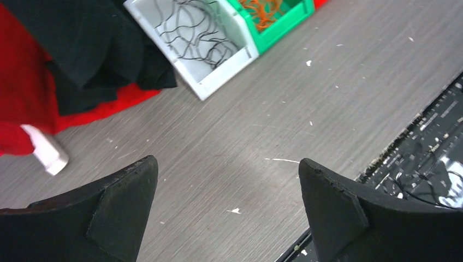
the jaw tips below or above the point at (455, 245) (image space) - Above.
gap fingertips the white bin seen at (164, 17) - 34 centimetres.
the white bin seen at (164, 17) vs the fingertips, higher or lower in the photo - Higher.
